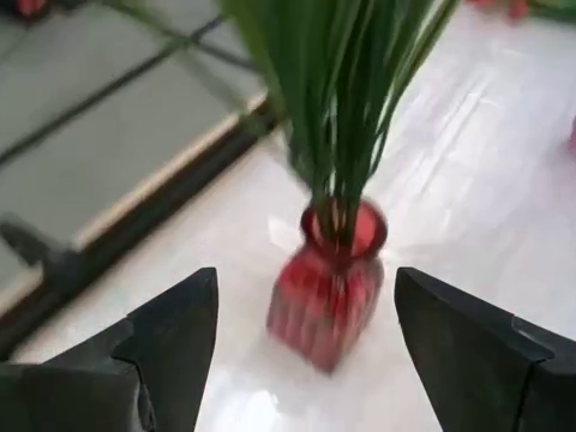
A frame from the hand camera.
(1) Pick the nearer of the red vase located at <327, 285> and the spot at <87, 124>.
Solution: Looks like the red vase located at <327, 285>.
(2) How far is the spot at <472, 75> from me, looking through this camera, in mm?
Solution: 431 millimetres, roughly.
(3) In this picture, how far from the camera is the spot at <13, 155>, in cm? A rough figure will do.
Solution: The depth is 150 centimetres.
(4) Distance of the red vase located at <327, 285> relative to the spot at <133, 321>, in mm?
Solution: About 123 millimetres.
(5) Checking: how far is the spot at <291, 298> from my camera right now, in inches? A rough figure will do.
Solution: Looks like 8 inches.
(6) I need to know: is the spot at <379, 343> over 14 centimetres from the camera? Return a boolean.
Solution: True
